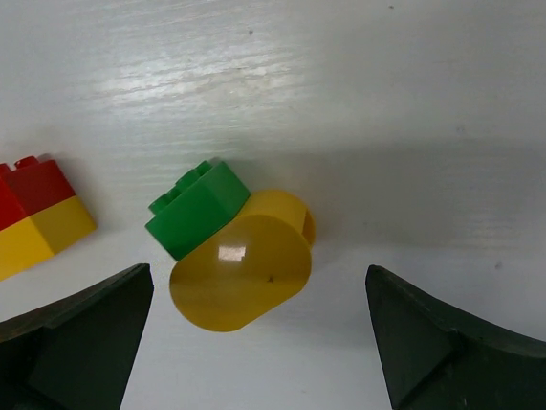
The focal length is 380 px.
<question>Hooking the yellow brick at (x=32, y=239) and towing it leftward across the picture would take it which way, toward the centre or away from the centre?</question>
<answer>away from the centre</answer>
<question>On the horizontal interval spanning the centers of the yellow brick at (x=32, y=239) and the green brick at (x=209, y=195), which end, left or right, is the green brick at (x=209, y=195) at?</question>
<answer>right</answer>
